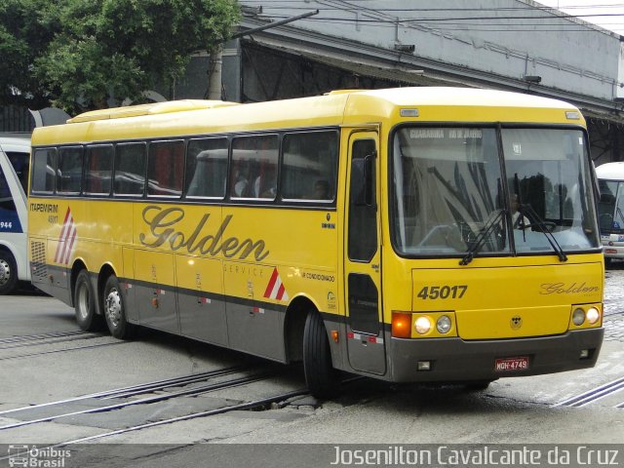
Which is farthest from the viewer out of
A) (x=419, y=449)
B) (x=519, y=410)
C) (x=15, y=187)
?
(x=15, y=187)

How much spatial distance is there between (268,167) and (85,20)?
13833 mm

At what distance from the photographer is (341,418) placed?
9.18m

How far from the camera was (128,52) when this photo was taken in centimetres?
2398

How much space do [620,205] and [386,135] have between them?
875 inches

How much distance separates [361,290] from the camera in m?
9.36

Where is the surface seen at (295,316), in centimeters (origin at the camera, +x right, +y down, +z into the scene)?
(-16, 84, 1059)

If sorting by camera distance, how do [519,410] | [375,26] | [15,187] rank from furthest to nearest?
[375,26]
[15,187]
[519,410]

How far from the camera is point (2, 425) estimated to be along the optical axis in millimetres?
8992

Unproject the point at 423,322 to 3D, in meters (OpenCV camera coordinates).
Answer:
(0.95, 0.75, 8.82)

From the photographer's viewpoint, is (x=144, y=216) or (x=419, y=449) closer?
(x=419, y=449)

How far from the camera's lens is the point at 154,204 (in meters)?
13.3

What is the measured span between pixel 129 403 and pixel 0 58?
16576 mm

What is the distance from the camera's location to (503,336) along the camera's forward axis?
8992 mm

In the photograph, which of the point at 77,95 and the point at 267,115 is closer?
the point at 267,115

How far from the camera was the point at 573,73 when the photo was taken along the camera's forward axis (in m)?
50.2

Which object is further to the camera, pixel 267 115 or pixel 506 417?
pixel 267 115

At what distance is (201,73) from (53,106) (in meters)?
4.31

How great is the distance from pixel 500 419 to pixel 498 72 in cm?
3521

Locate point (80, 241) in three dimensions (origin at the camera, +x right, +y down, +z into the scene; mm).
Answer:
(-3429, 108, 15398)

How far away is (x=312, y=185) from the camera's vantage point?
10.2 m

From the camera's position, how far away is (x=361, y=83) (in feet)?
107

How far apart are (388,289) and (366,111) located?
1680 mm
